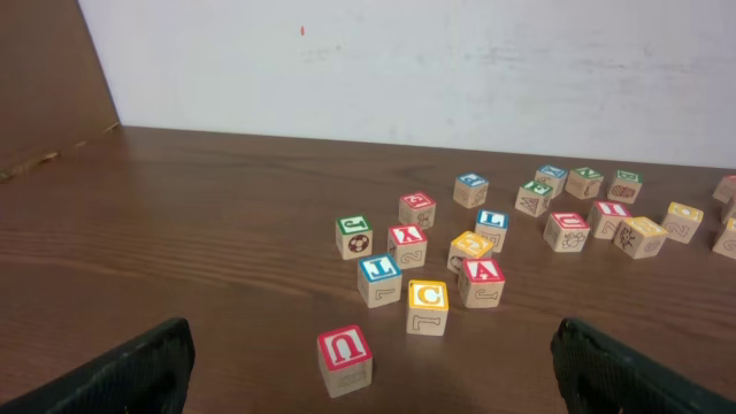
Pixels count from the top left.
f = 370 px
### How far from the camera would you say the surface at (695,30) is?
0.486 m

### Determine whether the surface at (454,37) is positioned at a distance of less than 0.21 m from the camera.
no

### Estimate depth: the surface at (186,68).
0.604 m

### Quick one: the surface at (536,63) or the surface at (207,372), which is farther out from the camera?
the surface at (536,63)

